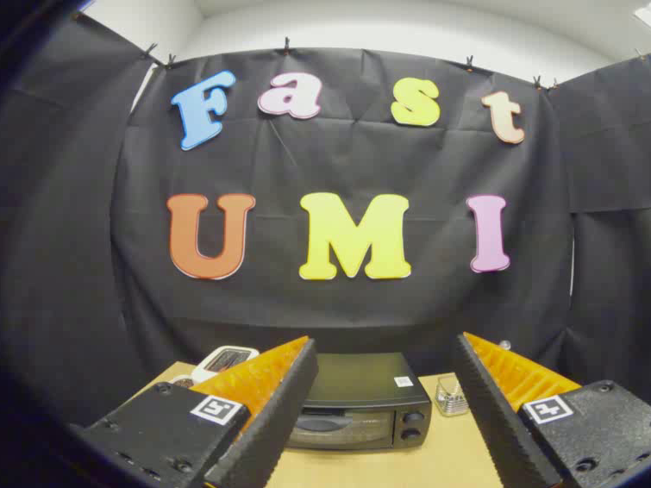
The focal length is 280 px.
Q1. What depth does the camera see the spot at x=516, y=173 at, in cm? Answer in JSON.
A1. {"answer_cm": 88.2}

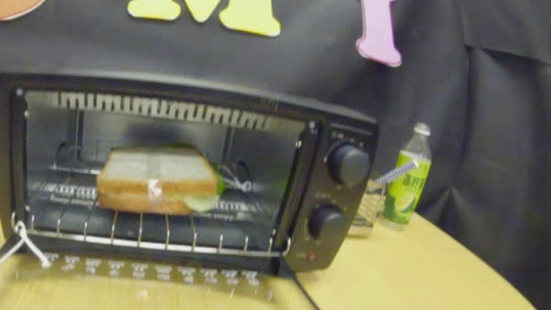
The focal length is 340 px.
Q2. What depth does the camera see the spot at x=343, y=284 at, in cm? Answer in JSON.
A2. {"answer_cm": 33.3}

